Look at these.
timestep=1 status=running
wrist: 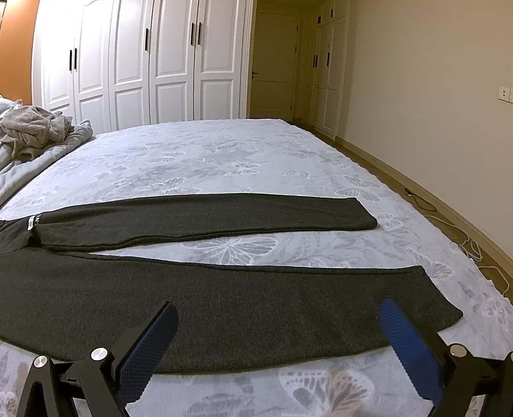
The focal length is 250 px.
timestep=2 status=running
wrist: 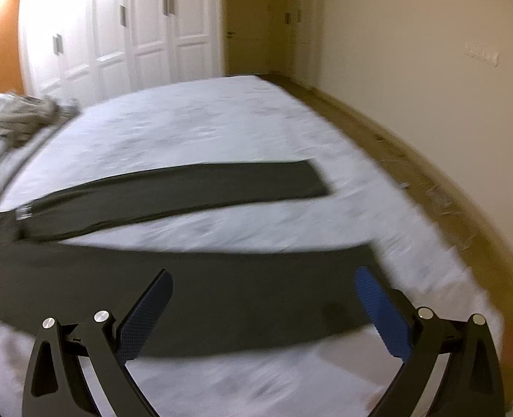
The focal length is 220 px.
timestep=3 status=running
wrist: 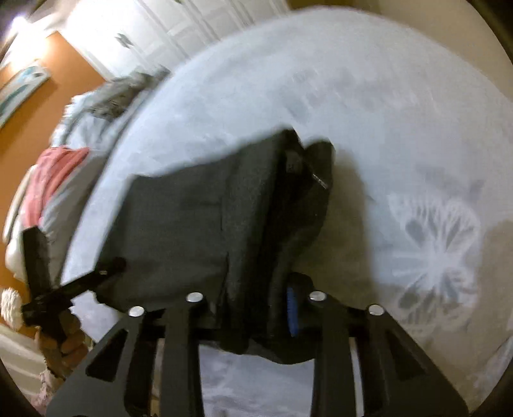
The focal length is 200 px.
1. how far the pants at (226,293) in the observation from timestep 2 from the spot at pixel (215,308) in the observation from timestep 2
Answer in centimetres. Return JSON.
{"estimate_cm": 2.1}
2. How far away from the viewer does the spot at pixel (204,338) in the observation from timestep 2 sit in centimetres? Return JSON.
{"estimate_cm": 19.8}
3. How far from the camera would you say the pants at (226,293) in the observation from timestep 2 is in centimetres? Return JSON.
{"estimate_cm": 23.9}
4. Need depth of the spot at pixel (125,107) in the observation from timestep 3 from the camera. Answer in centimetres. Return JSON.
{"estimate_cm": 102.1}
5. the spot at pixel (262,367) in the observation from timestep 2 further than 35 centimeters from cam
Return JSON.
{"estimate": false}
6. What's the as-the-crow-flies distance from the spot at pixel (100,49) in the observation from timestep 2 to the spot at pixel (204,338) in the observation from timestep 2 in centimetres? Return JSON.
{"estimate_cm": 250.7}
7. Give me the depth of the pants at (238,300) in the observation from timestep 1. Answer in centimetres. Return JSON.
{"estimate_cm": 26.5}
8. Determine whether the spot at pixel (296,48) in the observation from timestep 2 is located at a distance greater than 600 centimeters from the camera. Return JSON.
{"estimate": false}
